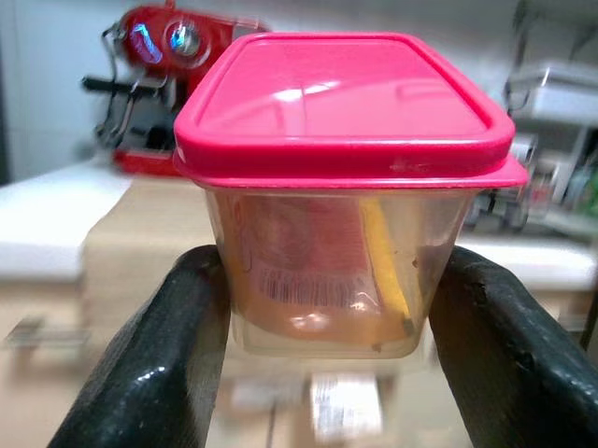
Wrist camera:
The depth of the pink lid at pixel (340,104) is 7.7cm.
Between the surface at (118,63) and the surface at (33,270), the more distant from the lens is the surface at (118,63).
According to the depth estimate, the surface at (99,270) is 31.9cm from the camera.
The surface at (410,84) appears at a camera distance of 8.8cm.
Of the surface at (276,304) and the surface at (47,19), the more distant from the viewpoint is the surface at (47,19).
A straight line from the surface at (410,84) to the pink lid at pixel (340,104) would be 2.2cm long.
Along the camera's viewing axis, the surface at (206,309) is 7.1cm out.
